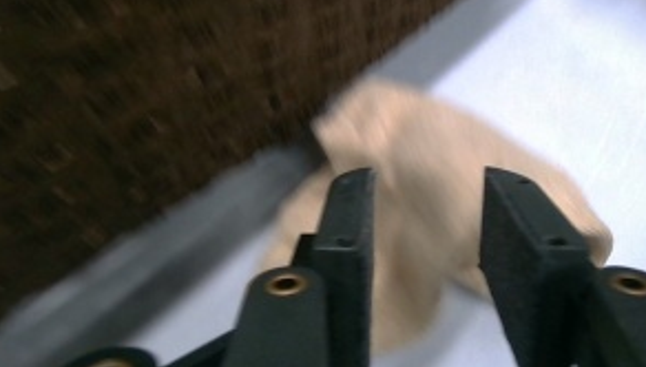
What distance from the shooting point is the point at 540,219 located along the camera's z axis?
0.255 feet

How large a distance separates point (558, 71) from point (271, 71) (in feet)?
0.52

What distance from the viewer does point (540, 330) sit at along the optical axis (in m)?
0.07

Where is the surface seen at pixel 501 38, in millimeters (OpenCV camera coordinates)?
(96, -78, 249)

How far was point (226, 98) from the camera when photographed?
15.6 centimetres

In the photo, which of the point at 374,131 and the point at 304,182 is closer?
the point at 374,131

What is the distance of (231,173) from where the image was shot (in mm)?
185

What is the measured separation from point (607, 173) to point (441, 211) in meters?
0.11

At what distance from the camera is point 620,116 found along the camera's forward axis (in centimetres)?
22.2

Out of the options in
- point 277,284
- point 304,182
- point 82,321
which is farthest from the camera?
point 304,182

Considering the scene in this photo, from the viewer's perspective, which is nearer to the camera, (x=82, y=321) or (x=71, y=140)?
(x=71, y=140)

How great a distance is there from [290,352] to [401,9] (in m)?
0.19

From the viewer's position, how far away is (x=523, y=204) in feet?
0.27

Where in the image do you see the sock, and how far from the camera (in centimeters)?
(408, 138), 16.0 centimeters

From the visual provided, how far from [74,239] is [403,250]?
0.10 metres

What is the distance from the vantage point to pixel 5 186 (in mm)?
115

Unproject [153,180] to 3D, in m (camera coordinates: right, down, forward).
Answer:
(-0.051, -0.001, 0.153)

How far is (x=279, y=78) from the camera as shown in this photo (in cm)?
17.1
